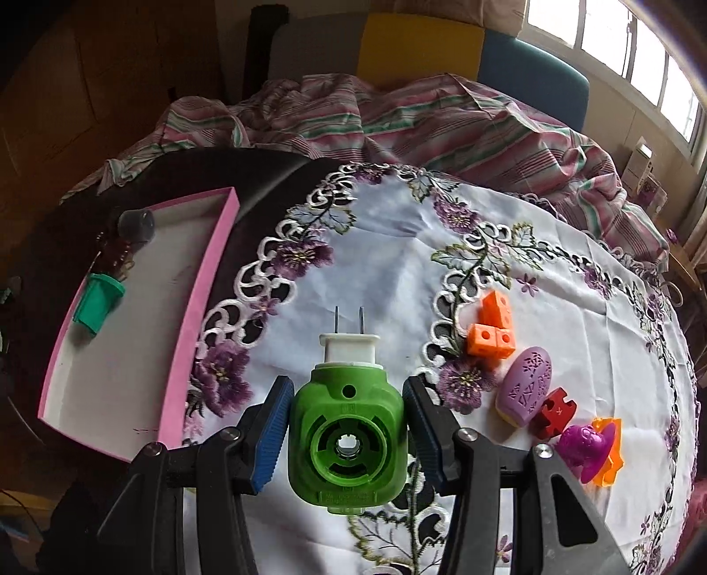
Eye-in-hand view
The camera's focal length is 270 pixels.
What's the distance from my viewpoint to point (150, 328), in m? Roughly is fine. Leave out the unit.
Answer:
0.21
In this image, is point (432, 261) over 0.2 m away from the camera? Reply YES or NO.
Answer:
YES
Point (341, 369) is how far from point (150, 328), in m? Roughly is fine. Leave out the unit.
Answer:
0.21
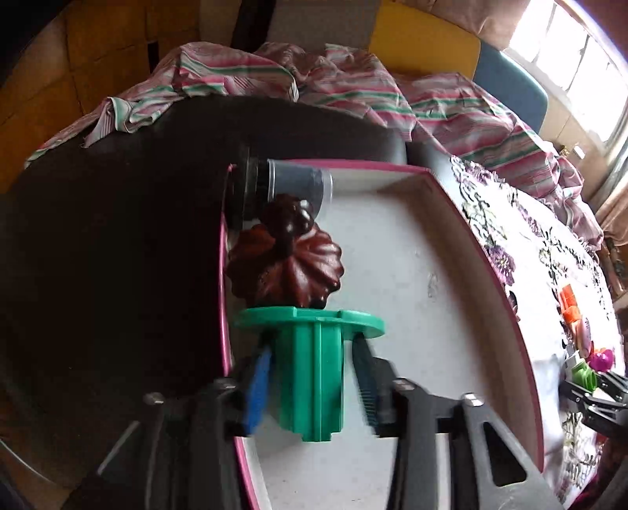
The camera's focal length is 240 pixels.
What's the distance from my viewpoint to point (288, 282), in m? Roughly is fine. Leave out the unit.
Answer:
0.11
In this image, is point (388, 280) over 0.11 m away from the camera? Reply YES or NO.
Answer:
YES
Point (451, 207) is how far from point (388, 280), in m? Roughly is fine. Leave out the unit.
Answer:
0.10
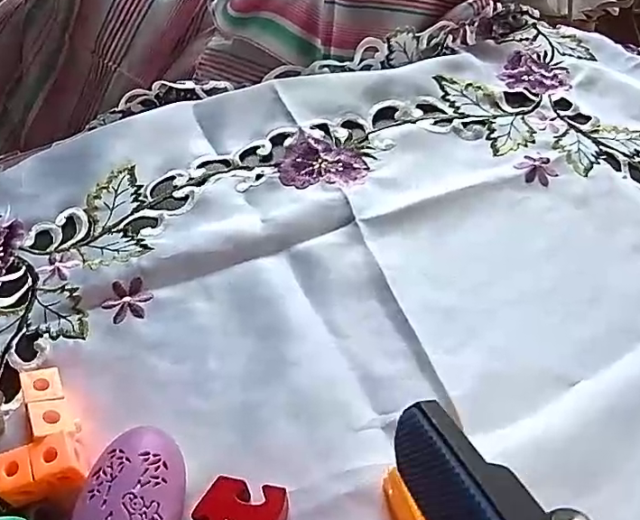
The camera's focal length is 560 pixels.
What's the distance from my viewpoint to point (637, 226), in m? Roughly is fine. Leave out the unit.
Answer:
0.30
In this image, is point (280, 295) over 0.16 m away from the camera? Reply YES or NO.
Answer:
YES
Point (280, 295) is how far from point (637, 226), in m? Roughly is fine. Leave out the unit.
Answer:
0.23
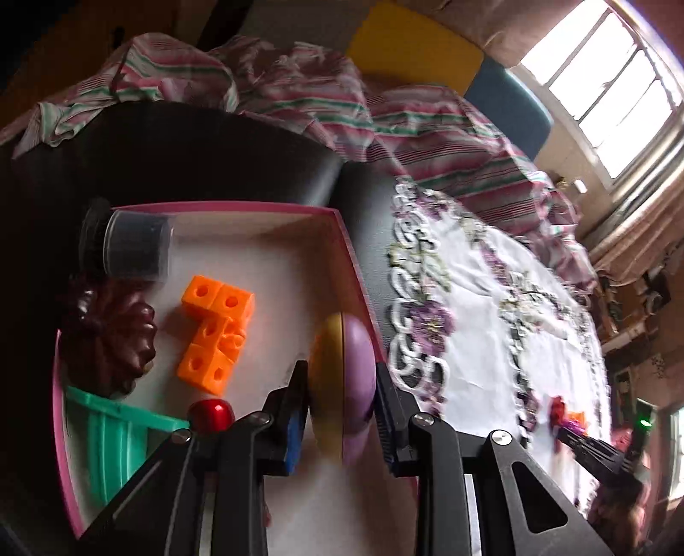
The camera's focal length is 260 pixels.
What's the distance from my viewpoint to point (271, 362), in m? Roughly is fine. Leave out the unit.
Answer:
0.15
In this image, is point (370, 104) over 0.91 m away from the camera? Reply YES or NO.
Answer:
NO
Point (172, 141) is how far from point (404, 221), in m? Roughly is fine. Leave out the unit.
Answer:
0.29
